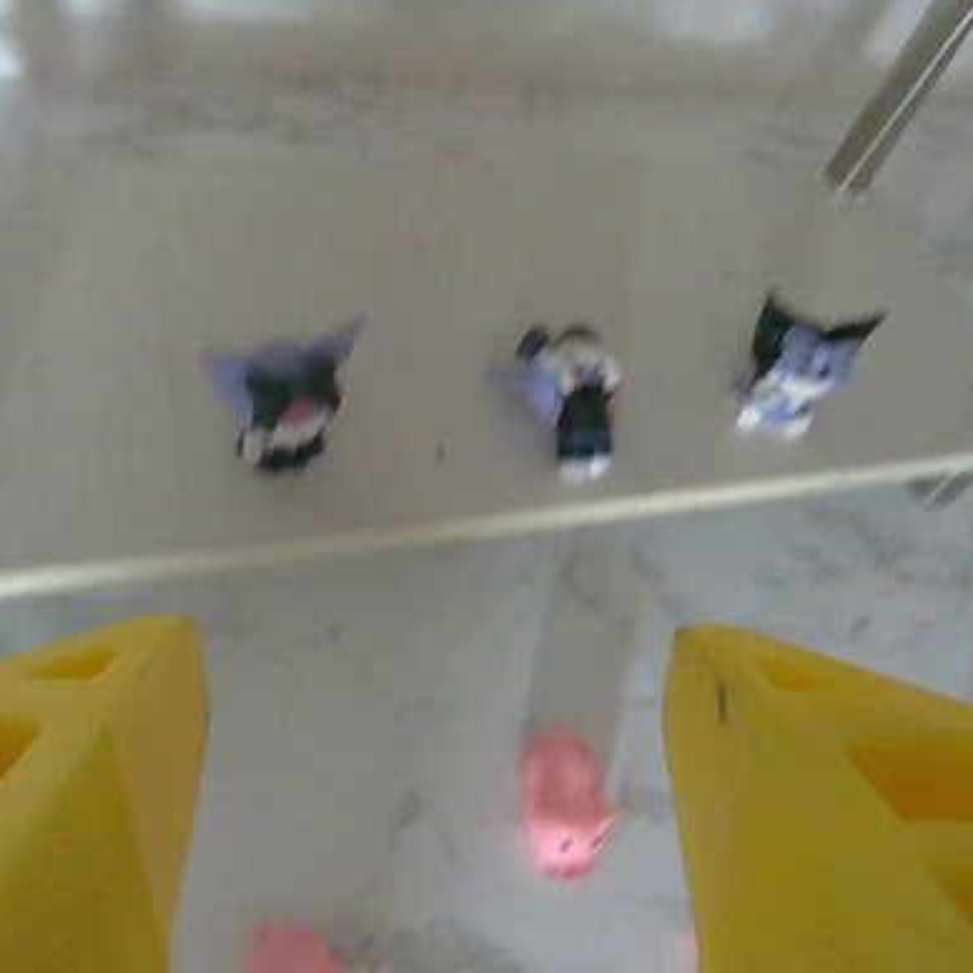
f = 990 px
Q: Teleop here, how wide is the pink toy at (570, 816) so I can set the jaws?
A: about 2.8 centimeters
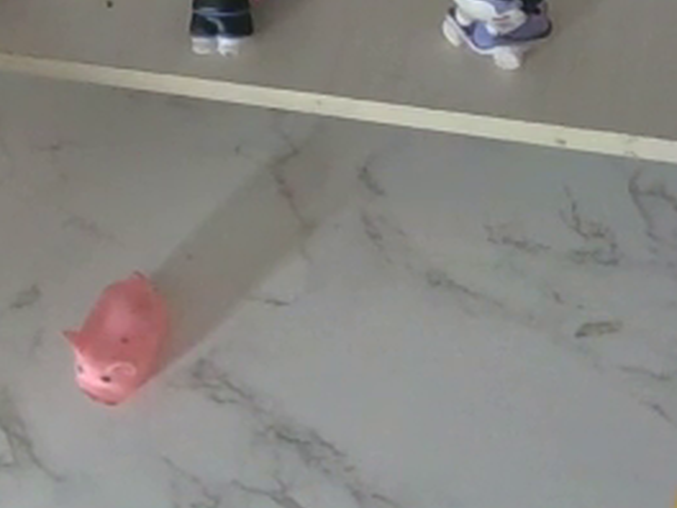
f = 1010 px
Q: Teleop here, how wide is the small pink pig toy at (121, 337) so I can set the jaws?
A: about 4.4 centimeters
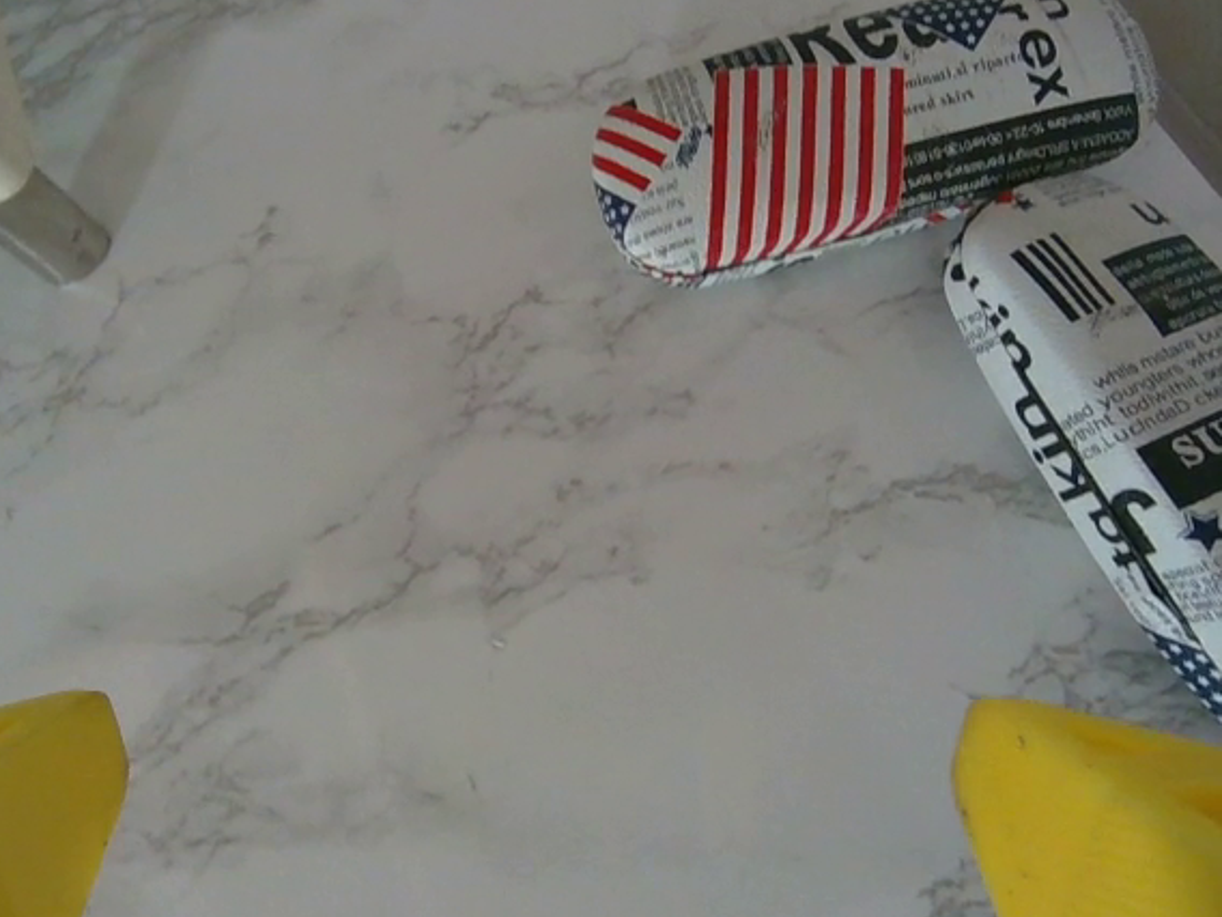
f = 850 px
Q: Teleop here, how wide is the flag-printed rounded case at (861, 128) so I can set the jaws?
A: about 6.2 centimeters
